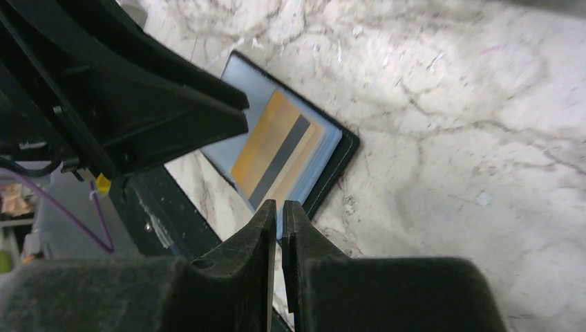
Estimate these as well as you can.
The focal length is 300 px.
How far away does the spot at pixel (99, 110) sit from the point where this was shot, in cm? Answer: Depth: 16.1 centimeters.
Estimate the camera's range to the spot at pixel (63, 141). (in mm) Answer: It's 157 millimeters away.
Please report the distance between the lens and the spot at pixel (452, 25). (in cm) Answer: Estimated at 16.4 centimeters.
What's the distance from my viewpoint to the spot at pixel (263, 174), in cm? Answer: Depth: 23.7 centimeters.
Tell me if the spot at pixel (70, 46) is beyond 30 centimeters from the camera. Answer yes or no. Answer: No.
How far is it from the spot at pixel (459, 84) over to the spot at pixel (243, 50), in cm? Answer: 18.6 centimeters
